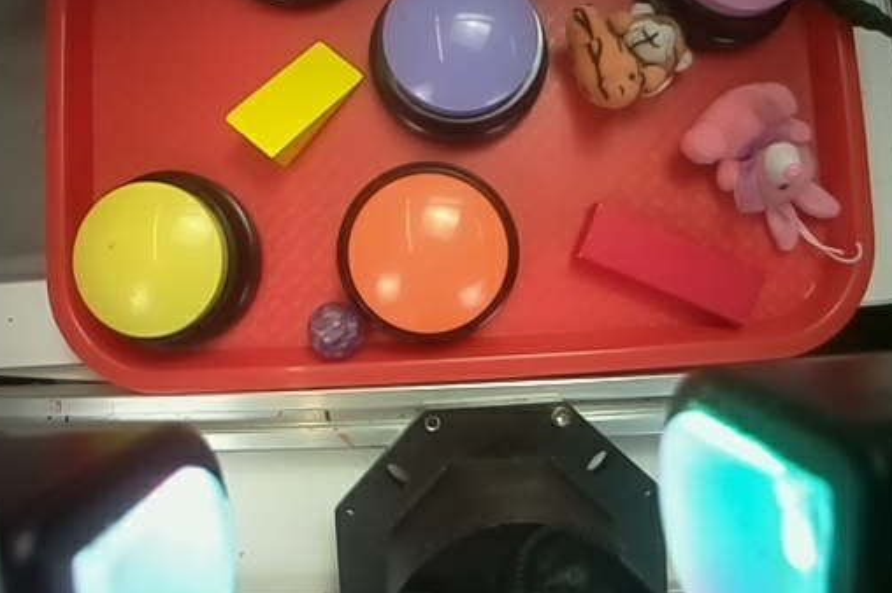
How far is the tiger at 624,55 to the orange button at 429,250? Answer in inches. Reply in plain English. Roughly 5.1 inches.
Tell me how far into the scene the orange button at 429,250 sits, measured from the camera. Answer in inches. Reply in plain English. It's about 10.1 inches away.
Set the gripper width for the orange button at 429,250: how wide is it? Answer in inches. Reply in plain English. Best guess: 3.2 inches.
Distance of the tray at 146,107 relative to the purple button at 459,42? Answer in inches. Reply in plain English. Just about 6.4 inches.
